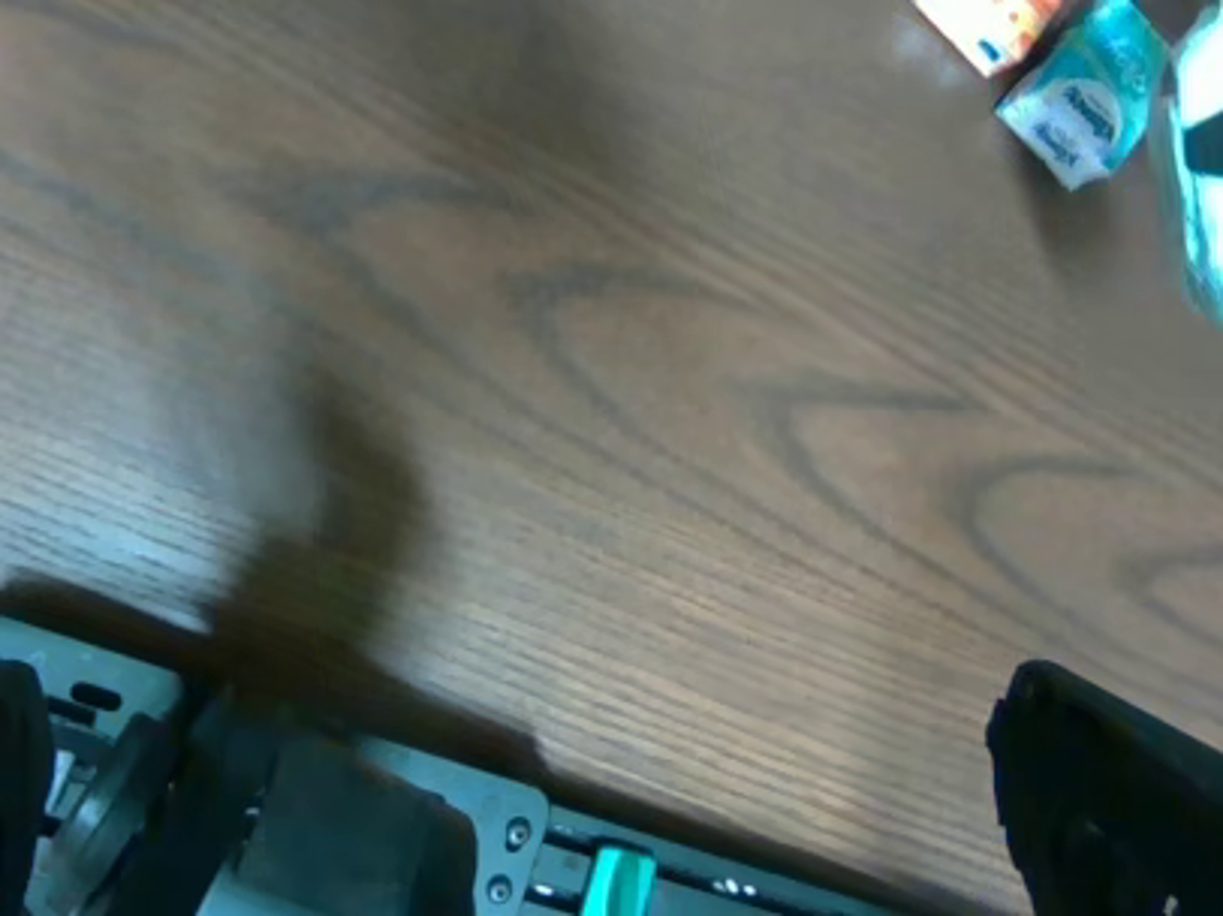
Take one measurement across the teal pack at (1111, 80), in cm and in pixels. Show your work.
Real size ≈ 7.0 cm
Opposite edges: (1036, 156), (1155, 37)
Size in pixels = √((1155 - 1036)² + (156 - 37)²) = 168 px
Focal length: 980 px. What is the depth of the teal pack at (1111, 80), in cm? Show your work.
Distance from the camera = focal length · real size / size in pixels = 980 · 7.0 / 168 = 40.8 cm
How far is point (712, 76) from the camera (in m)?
0.409
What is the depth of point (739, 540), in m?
0.393
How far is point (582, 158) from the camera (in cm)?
39.0
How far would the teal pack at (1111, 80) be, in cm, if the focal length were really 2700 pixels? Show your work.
Distance from the camera = focal length · real size / size in pixels = 2700 · 7.0 / 168 = 112.5 cm
